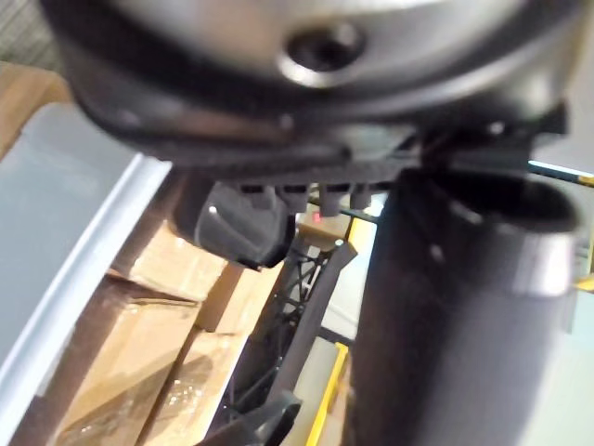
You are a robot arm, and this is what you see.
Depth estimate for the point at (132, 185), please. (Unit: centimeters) It's roughly 26.2 cm from the lens.
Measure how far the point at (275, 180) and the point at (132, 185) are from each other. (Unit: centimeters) Around 25.4 cm.
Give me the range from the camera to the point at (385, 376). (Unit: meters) That's 0.062 m.
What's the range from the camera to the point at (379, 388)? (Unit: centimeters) The camera is 6.4 cm from the point at (379, 388).
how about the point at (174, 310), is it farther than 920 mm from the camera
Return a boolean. false
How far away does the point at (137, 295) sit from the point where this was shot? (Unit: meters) 0.317 m, roughly.
